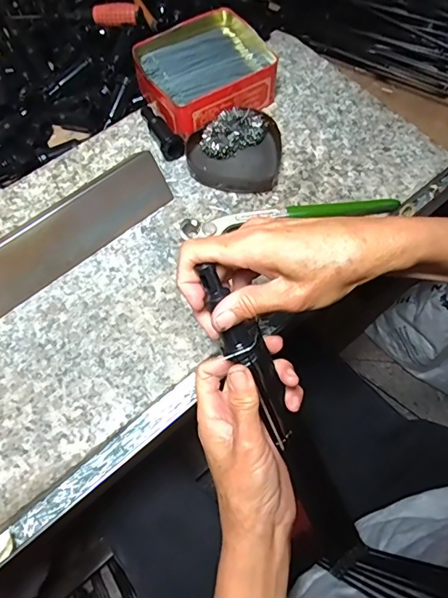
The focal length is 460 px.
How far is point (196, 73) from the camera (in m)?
0.457
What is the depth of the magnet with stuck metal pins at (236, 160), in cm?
45.4
